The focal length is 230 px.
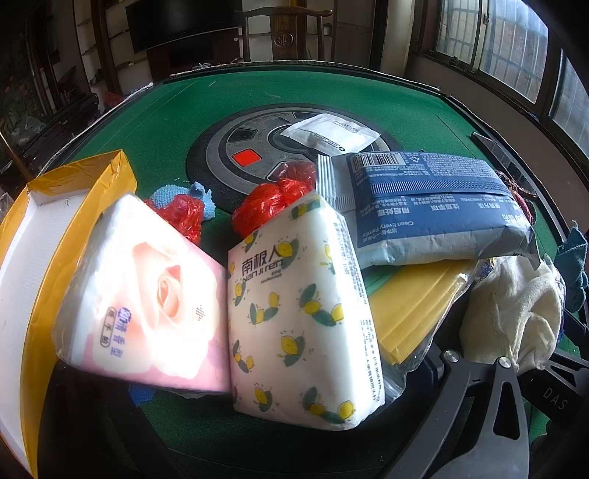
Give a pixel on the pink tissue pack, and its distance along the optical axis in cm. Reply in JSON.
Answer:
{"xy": [147, 294], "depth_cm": 5.9}

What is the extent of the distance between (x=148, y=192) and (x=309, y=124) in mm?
172

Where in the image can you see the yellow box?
(74, 206)

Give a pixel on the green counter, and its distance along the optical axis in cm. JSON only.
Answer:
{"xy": [331, 96], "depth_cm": 30.9}

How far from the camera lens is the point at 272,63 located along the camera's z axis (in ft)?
1.506

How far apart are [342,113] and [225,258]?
248 mm

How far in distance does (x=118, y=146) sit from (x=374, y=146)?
0.325 meters

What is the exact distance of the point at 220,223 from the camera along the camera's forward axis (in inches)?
5.88

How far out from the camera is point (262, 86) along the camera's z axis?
1.122 ft

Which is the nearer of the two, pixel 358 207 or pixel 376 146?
pixel 358 207

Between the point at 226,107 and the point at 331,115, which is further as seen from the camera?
the point at 226,107

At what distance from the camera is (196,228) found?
0.367ft

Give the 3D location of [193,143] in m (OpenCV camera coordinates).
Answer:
(-0.097, -0.108, 0.217)

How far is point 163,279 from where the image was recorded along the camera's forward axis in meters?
0.067

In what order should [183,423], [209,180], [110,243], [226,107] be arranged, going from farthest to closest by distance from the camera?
[226,107], [209,180], [183,423], [110,243]

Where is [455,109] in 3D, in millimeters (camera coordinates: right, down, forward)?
(424, -327, 366)

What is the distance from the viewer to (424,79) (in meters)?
1.222

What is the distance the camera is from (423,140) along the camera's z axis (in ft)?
0.765

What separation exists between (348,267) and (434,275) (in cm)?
4.7

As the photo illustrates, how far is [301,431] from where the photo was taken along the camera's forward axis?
0.078 m
